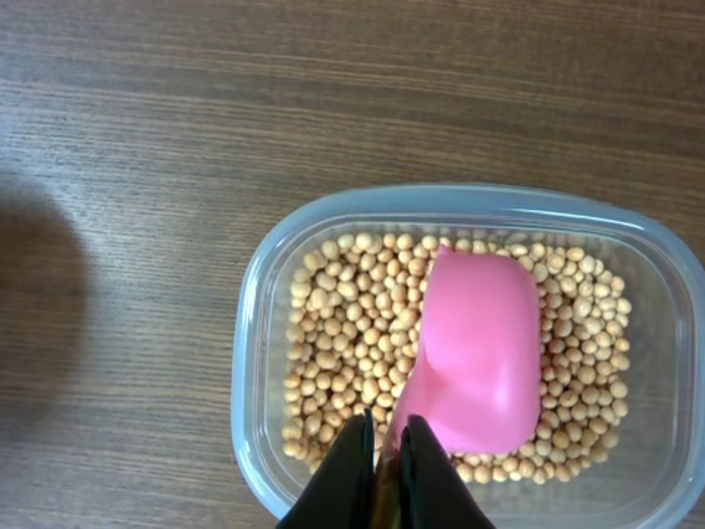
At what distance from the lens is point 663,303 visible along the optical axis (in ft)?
0.537

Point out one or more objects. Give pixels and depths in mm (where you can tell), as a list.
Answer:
- pink scoop [481, 346]: 157 mm
- beans [341, 346]: 180 mm
- clear tub [696, 353]

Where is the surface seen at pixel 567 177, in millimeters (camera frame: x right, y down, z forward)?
(105, -43, 225)

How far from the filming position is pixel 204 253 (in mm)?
232

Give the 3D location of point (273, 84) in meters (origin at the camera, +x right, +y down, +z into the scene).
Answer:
(-0.038, -0.087, 0.233)

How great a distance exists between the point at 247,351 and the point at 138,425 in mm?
110

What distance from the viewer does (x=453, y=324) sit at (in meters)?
0.159

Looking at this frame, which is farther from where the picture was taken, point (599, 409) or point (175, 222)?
point (175, 222)

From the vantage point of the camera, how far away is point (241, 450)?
0.507 feet

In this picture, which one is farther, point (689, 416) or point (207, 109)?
point (207, 109)

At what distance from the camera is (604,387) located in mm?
187

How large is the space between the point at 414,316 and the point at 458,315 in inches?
0.97

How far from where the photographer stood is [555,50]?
8.96 inches

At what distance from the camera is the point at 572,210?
0.502 ft

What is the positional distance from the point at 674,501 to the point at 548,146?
15.7cm

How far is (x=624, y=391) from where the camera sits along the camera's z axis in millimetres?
183

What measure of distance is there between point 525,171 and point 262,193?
0.419ft

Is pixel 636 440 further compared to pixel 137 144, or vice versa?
pixel 137 144
